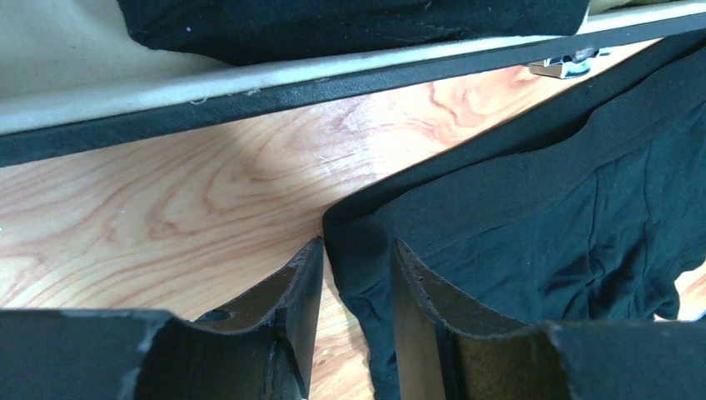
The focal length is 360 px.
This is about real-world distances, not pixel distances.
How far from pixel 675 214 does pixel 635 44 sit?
15.1cm

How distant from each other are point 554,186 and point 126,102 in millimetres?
192

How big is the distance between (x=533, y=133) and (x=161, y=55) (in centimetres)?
16.1

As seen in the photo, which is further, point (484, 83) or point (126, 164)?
point (484, 83)

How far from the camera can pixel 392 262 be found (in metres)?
0.12

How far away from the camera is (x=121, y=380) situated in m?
0.03

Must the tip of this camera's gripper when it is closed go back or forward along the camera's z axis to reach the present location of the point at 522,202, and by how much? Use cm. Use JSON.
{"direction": "forward", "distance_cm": 3.6}

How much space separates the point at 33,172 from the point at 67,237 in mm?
22

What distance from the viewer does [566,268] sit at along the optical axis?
232 millimetres

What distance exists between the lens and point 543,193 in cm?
18.8

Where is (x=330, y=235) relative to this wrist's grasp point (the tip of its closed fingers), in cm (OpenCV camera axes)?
(-1.1, -0.4, 0.1)

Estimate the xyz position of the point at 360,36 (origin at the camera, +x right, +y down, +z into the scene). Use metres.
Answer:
(0.000, -0.037, 0.078)

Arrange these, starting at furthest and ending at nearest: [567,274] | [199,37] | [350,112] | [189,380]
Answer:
[567,274] > [350,112] > [199,37] > [189,380]

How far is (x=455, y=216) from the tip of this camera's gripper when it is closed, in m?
0.05

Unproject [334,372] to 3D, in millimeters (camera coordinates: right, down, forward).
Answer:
(-13, 89, 189)

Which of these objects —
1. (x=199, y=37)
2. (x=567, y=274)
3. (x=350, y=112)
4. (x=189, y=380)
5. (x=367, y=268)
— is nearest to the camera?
(x=189, y=380)

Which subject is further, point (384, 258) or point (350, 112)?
point (384, 258)

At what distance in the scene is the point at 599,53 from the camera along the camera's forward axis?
110 millimetres

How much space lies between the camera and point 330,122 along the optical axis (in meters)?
0.13

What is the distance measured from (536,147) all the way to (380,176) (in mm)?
87

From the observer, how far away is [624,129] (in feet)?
0.65

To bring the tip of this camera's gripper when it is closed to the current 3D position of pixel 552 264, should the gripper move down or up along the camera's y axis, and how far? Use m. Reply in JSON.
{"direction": "down", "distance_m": 0.021}

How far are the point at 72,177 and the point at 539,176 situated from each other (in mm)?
194

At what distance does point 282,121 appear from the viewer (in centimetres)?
12.6

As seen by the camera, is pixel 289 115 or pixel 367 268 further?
pixel 367 268

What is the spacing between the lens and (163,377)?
0.03m

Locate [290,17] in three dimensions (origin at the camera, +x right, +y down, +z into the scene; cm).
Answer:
(-1.4, -3.6, 7.0)
